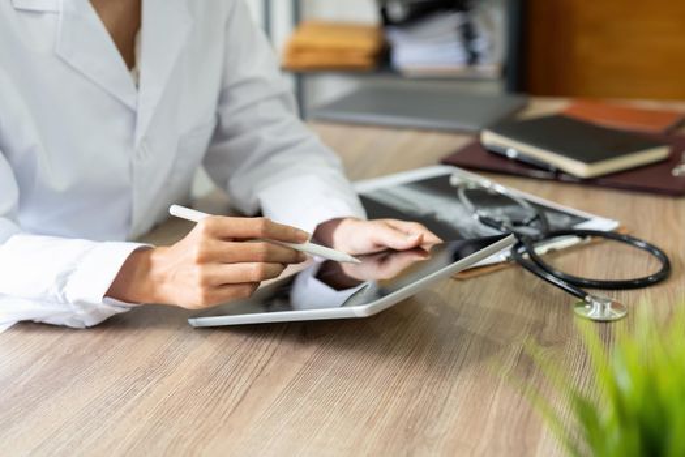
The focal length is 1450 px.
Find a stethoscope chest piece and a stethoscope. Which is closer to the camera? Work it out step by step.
Stethoscope chest piece: pixel (600, 308), depth: about 115.7 cm
Stethoscope: pixel (542, 233), depth: about 128.4 cm
Depths: 115.7 < 128.4
Answer: stethoscope chest piece
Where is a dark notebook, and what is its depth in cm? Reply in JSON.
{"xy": [572, 145], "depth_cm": 151.4}
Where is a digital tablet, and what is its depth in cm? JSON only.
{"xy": [352, 285], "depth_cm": 114.2}
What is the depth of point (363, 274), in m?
1.158
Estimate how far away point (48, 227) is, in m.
1.313
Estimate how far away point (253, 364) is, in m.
1.099
